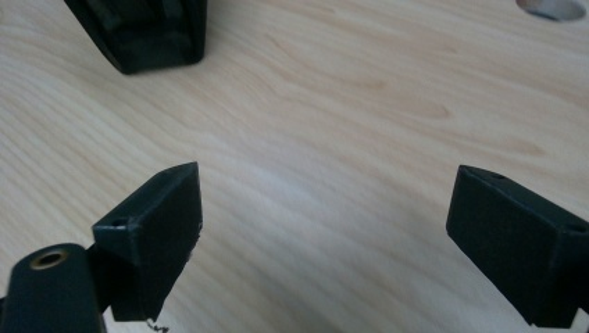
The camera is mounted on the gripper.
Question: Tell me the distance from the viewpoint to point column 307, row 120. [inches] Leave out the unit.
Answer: 6.9

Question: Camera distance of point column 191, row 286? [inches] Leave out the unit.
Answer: 4.9

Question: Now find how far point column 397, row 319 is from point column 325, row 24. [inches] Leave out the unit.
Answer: 8.2

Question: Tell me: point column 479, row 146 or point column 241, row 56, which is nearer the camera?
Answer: point column 479, row 146

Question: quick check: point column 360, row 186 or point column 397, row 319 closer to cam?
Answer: point column 397, row 319

